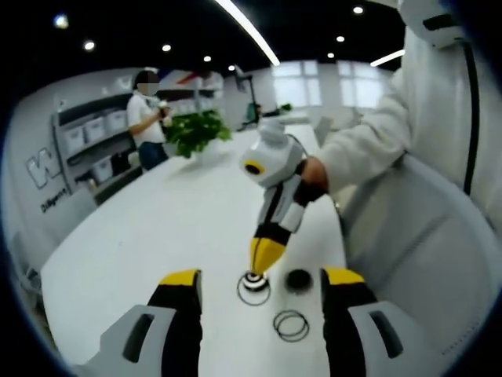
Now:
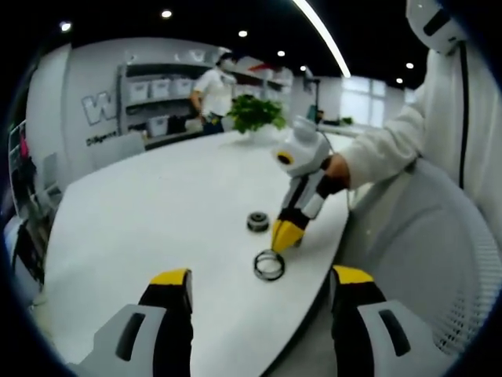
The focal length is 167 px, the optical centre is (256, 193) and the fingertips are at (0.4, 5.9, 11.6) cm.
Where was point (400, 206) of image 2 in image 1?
[396, 210]
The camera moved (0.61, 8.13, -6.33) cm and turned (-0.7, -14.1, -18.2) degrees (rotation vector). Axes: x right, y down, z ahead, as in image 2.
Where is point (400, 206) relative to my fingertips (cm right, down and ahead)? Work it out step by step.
Same point in image 1: (396, 210)
Lens distortion: too large to triangulate
Depth: about 19.8 cm
Right of the camera: about 23.6 cm
Down from the camera: about 2.2 cm
Offset = (right, down, depth) - fingertips = (23.6, 2.2, 19.8) - (0.4, 5.9, 11.6) = (23.2, -3.7, 8.2) cm
Between the fingers? no
